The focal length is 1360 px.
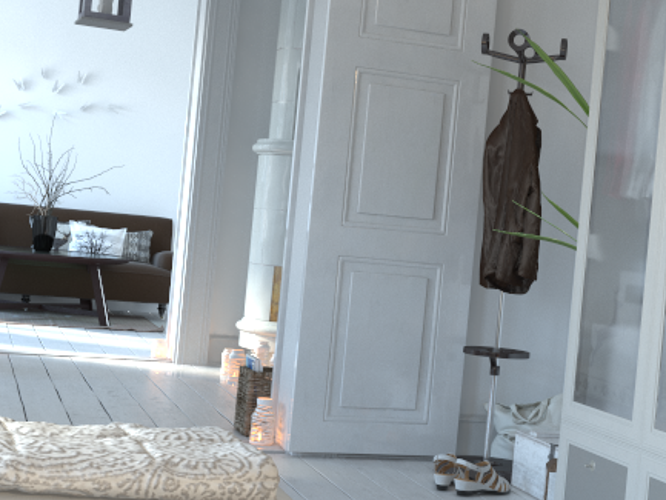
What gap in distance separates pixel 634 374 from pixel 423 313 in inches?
44.6

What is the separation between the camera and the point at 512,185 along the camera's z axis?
495 centimetres

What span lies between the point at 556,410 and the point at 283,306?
3.80ft

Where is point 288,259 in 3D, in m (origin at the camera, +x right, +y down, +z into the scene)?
(-0.17, 0.04, 5.51)

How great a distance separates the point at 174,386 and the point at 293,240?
1.86m

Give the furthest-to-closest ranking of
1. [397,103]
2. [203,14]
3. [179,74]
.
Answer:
1. [179,74]
2. [203,14]
3. [397,103]

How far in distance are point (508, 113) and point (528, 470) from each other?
51.5 inches

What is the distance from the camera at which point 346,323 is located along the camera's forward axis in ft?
17.1

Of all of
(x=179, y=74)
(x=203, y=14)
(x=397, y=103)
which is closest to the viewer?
(x=397, y=103)

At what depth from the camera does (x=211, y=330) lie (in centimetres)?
824

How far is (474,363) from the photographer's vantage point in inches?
214

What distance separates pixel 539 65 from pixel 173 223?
7067 millimetres

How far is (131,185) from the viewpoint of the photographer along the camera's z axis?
12.1 meters

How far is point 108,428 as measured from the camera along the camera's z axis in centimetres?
173

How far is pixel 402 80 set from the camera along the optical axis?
5238 millimetres

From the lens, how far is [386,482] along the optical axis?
15.8ft

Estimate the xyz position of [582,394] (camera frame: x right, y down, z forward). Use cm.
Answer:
(117, 68, 633)

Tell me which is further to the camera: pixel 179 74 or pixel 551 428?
pixel 179 74

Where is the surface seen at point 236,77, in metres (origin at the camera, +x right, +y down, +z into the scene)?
(-0.57, -1.02, 8.22)

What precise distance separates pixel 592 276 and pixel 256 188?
8.21 feet

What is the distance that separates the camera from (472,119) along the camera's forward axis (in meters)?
5.31
